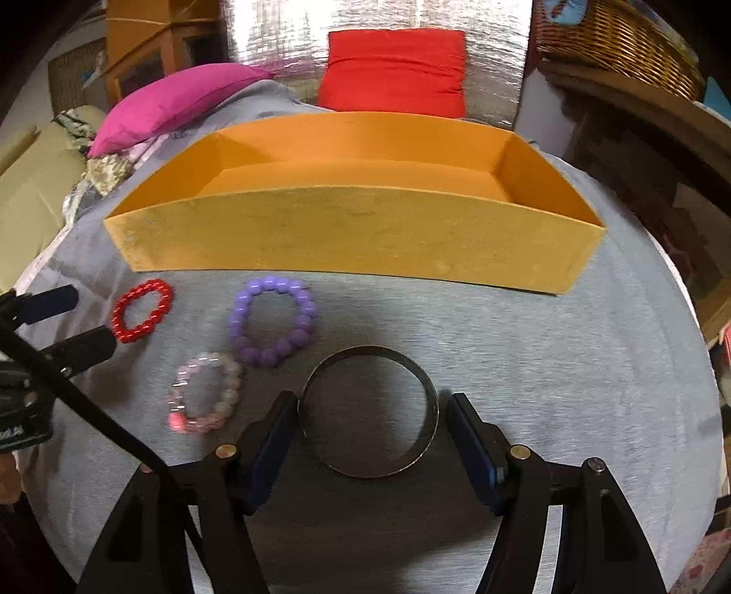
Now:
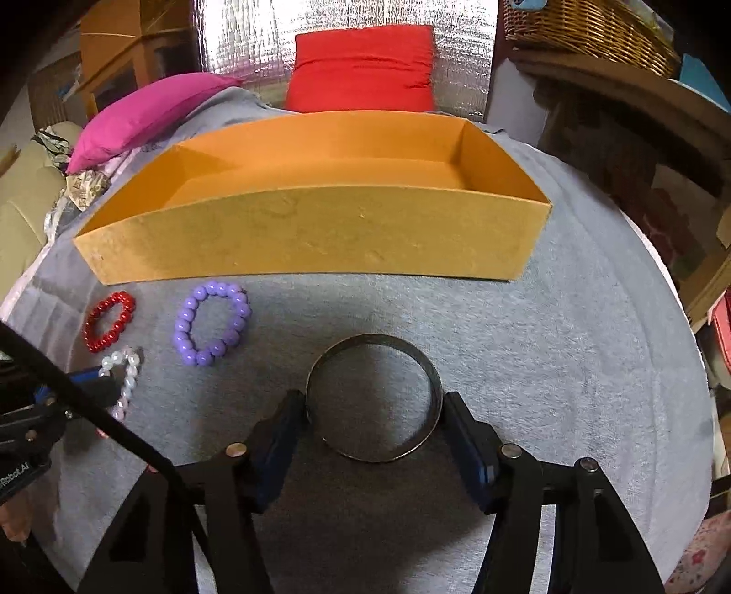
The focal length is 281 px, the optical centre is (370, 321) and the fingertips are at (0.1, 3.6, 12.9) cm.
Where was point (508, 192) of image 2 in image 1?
[559, 210]
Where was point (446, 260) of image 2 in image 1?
[495, 271]
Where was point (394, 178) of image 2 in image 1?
[443, 185]
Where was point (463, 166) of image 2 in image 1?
[507, 178]
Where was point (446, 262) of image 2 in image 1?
[495, 273]
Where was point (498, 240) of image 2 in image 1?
[553, 257]
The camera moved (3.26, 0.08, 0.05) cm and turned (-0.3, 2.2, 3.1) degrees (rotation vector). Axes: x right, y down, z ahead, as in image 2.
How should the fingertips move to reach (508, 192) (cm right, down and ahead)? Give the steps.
Match in image 1: (559, 210)
Lens distortion: too large to triangulate
Depth ~ 17.2 cm
Right of the camera ~ 10.1 cm
Down from the camera ~ -9.5 cm
From the fingertips = (right, down, depth) - fingertips = (10.1, -9.5, 17.2) - (0.1, 3.6, 12.9) = (10.0, -13.1, 4.3) cm
If I closed now, would that point be between the fingertips? no
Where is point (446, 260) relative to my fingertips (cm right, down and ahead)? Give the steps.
Match in image 1: (495, 271)
Lens distortion: too large to triangulate
Depth ~ 15.9 cm
Right of the camera ~ 4.5 cm
Down from the camera ~ -3.6 cm
From the fingertips = (right, down, depth) - fingertips = (4.5, -3.6, 15.9) - (0.1, 3.6, 12.9) = (4.4, -7.2, 3.0) cm
If I closed now, would that point be between the fingertips? no
